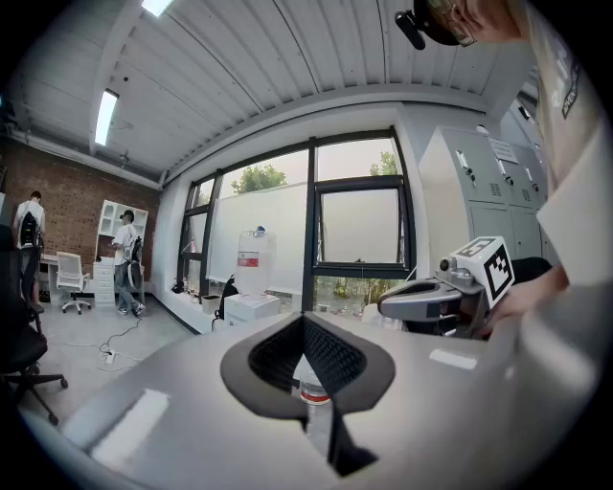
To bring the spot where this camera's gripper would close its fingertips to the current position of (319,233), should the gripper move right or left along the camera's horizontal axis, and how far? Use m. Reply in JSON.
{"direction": "right", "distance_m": 0.135}

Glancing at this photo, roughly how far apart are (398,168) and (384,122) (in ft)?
1.904

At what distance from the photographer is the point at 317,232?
4.577 feet

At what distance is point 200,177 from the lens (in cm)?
238.9

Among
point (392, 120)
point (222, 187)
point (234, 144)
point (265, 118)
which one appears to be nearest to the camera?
point (392, 120)

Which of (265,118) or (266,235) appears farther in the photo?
(265,118)

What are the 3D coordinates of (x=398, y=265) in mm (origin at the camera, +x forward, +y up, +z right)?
(1100, -195, 804)

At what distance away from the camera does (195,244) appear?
233.8 centimetres

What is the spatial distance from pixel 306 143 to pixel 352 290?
183.6cm

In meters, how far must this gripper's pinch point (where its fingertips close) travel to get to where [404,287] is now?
0.157

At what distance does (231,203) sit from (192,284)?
1.690 metres

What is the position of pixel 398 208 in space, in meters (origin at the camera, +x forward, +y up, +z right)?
(1.264, 0.345, 0.932)

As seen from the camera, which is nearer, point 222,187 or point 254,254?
point 254,254

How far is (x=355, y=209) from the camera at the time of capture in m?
1.385

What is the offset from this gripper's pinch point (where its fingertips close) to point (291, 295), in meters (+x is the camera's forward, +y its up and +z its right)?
(1.406, -0.520, -0.153)

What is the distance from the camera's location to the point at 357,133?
4.632 feet

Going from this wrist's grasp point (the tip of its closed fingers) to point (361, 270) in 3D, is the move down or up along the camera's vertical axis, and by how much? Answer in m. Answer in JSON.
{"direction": "down", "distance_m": 0.188}

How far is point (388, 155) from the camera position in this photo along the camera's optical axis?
130.2 cm

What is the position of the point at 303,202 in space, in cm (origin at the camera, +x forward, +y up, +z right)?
(157.9, 45.5, -2.0)

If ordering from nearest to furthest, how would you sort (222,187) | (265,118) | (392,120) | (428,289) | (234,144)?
(428,289), (392,120), (265,118), (234,144), (222,187)

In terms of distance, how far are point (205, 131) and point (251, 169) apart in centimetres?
98.1

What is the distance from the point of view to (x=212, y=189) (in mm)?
2116

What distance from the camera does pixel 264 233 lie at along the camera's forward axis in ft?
3.220

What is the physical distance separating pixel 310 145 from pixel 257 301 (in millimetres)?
1727

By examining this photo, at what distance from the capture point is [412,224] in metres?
1.075

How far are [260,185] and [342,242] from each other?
135.4 cm

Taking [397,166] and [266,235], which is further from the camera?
[397,166]
